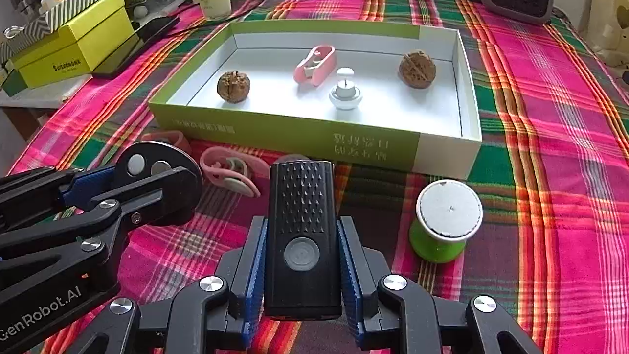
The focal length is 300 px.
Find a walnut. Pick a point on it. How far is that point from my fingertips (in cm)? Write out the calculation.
Where the fingertips would meet: pixel (300, 233), depth ≈ 12.9 cm
Walnut: pixel (233, 86), depth ≈ 24.2 cm
Ahead = object depth - fingertip depth = 24.2 - 12.9 = 11.3 cm
Right of the fingertips ≈ -5.5 cm
Down from the fingertips ≈ -8.9 cm
Distance = √(ahead² + right² + down²) = √(11.3² + (-5.5)² + (-8.9)²) = 15.4 cm
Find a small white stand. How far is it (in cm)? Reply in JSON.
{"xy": [345, 94], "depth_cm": 21.9}
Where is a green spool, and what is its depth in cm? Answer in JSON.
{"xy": [445, 219], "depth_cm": 12.4}
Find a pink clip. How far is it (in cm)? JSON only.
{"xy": [314, 64], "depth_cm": 25.9}
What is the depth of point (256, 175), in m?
0.20
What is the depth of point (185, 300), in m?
0.07
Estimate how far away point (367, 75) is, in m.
0.26
